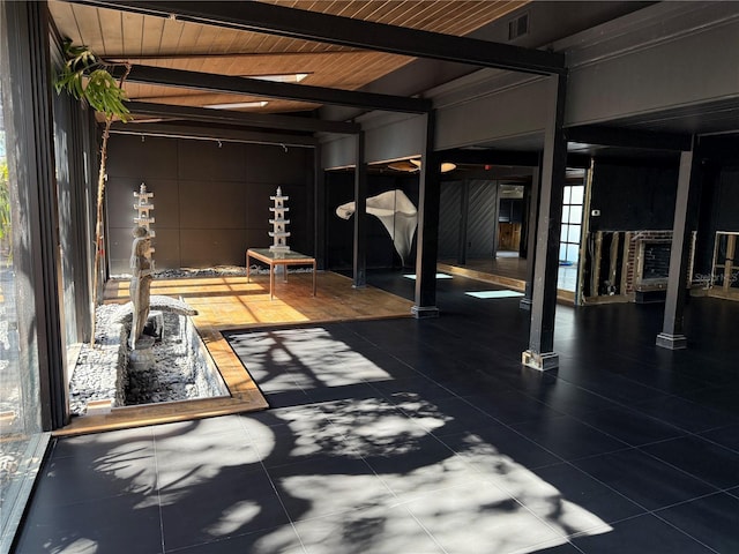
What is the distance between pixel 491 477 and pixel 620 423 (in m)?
1.38

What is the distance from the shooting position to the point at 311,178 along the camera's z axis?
12.2 m

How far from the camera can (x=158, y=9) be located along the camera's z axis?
3.21 m

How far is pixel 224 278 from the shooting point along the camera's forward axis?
10352 mm

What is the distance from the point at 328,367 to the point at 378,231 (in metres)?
8.27

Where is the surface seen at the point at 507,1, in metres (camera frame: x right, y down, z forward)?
(1.22, -2.44, 4.66)

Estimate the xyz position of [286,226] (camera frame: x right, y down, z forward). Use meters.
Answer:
(-1.91, -1.17, 12.19)

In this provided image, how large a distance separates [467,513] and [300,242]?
10177mm

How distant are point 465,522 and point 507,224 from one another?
1554cm

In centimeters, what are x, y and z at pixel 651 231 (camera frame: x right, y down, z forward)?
(489, -79, 911)

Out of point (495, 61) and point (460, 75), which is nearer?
point (495, 61)

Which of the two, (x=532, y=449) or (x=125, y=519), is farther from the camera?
(x=532, y=449)

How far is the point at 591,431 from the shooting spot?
3.68 meters

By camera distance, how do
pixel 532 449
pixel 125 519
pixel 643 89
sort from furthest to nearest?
pixel 643 89
pixel 532 449
pixel 125 519

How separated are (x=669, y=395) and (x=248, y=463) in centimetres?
348

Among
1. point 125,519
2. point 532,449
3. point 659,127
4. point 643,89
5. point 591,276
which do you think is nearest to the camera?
point 125,519

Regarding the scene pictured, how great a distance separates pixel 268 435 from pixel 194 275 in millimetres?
8022

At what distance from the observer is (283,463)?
10.3 ft

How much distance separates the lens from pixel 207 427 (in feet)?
11.8

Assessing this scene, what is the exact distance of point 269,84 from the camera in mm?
5590

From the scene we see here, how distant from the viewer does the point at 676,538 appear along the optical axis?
2.51m

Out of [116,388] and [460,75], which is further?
[460,75]

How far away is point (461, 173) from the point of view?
11805 millimetres
